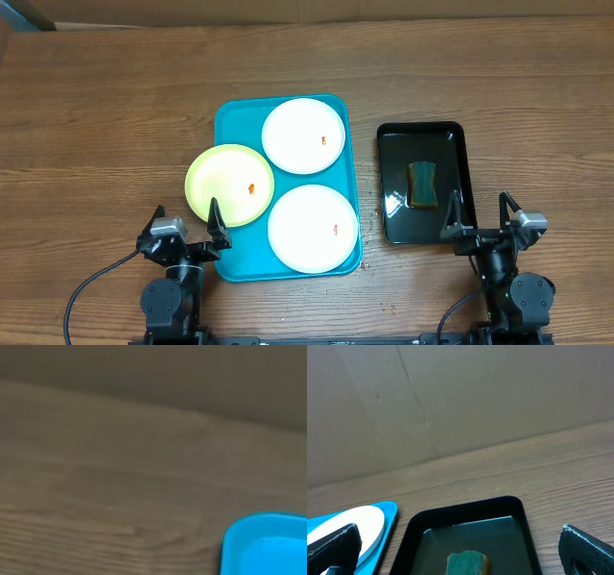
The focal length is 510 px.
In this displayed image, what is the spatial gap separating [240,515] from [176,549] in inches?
3.01

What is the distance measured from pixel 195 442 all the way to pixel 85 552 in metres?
0.214

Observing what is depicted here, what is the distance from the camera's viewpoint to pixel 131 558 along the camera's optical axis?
37.0 cm

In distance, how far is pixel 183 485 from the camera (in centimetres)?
46.5

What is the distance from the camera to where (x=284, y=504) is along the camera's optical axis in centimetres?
45.0

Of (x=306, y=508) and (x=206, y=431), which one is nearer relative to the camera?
(x=306, y=508)

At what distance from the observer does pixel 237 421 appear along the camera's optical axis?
23.70 inches

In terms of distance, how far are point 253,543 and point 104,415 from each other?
26.4 cm

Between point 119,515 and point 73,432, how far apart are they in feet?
0.496

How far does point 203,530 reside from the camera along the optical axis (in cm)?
40.6

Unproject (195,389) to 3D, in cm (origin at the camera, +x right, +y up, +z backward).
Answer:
(5.3, 8.5, -61.6)

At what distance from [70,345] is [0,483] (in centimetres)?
24.6

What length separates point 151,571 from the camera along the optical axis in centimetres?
36.0

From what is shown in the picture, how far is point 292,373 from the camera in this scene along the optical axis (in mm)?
576

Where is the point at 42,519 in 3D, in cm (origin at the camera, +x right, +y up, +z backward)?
(-8.3, -4.7, -40.6)

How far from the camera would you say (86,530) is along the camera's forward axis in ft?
1.301

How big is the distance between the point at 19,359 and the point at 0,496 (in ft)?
0.916

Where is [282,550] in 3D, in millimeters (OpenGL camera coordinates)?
(101, -71, -384)

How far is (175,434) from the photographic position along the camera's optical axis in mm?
556
